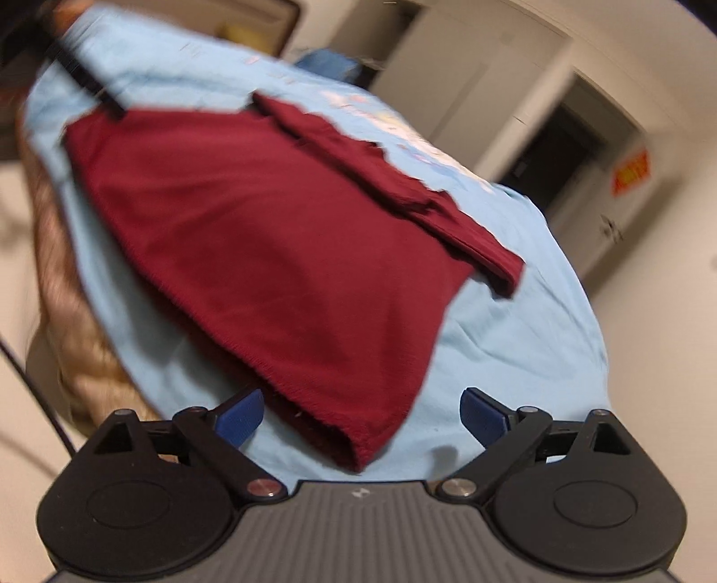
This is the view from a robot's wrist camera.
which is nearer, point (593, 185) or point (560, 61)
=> point (560, 61)
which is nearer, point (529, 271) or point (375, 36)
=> point (529, 271)
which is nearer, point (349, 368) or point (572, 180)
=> point (349, 368)
